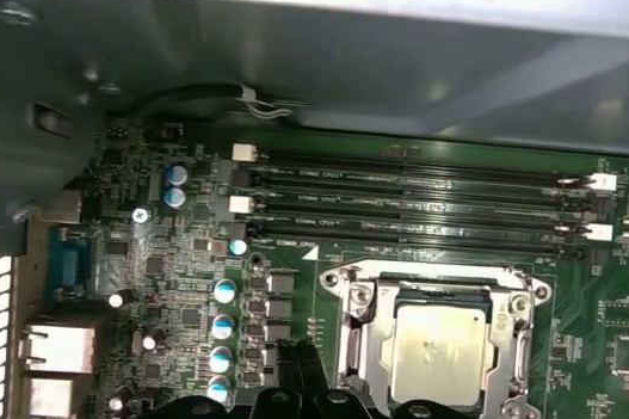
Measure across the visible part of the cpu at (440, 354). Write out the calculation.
Actual span ≈ 4.0 cm
Edge pixels: (393, 352), (485, 357)
Apparent span = √((485 − 393)² + (357 − 352)²) = 92 px
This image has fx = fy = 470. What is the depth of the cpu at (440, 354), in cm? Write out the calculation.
Distance = focal length × actual span ÷ apparent span = 470 × 4.0 ÷ 92 = 20.4 cm
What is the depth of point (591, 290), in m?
0.213
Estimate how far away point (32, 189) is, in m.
0.128
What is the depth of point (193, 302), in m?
0.204
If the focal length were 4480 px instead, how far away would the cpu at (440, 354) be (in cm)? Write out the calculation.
Distance = focal length × actual span ÷ apparent span = 4480 × 4.0 ÷ 92 = 194.8 cm
